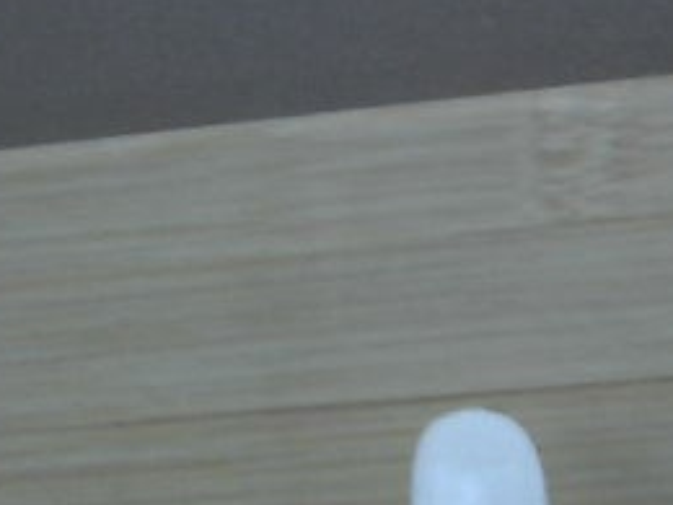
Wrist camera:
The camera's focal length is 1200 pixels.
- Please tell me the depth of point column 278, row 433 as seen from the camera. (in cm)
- about 17.2 centimeters
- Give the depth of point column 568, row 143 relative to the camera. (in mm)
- about 166 millimeters
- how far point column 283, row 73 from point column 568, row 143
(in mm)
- about 48 millimeters
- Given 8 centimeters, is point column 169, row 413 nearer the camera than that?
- no
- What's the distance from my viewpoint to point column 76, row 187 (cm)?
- about 17.6 centimeters
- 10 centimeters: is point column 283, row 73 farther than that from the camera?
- yes
